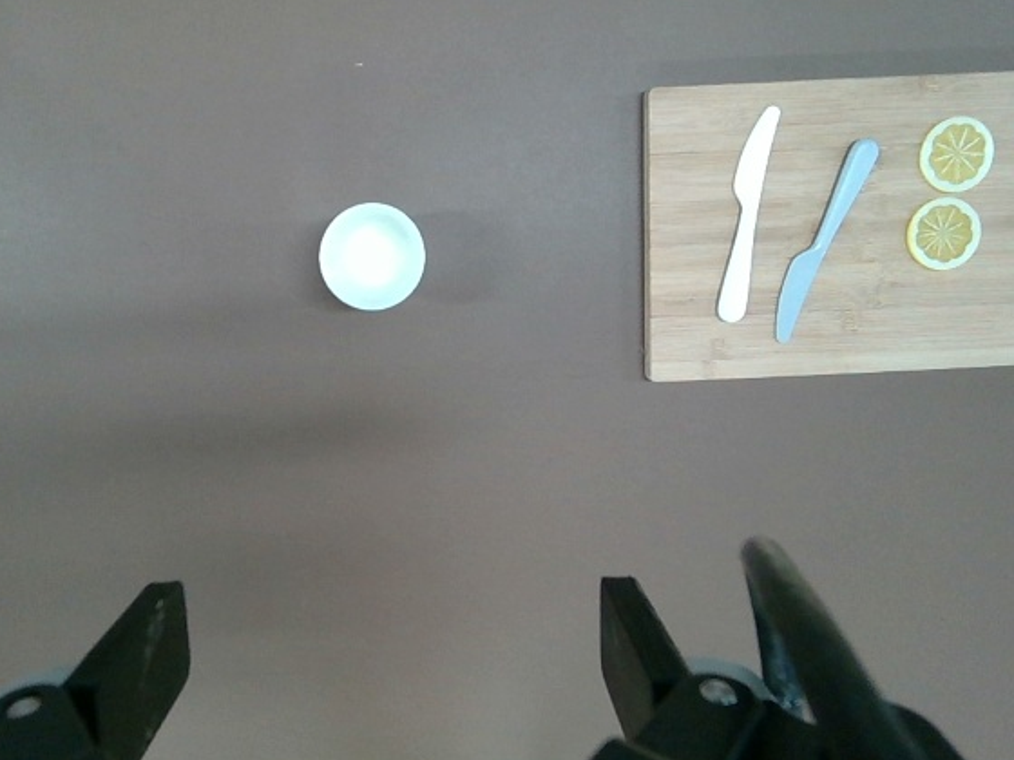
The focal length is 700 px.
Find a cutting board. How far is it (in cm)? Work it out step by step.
Location: (879, 312)
Edge pixels: (823, 82), (835, 371)
Span in pixels = √((835 − 823)² + (371 − 82)²) = 289 px
Actual span ≈ 23.5 cm
Distance = focal length × actual span ÷ span in pixels = 700 × 23.5 ÷ 289 = 56.9 cm
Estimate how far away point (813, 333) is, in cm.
57.7
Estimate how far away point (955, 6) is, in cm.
54.9
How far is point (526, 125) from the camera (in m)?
0.564
